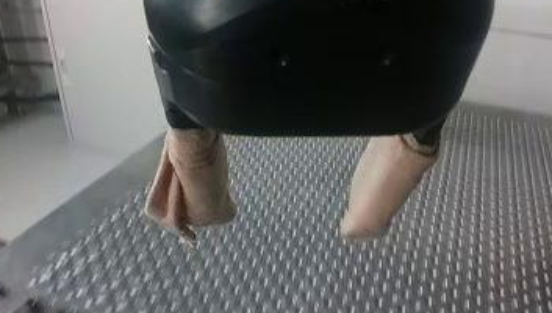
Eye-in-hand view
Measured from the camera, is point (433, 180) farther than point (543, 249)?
yes
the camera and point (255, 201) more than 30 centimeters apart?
yes
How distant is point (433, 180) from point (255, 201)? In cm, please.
23.2
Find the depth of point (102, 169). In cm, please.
189.8
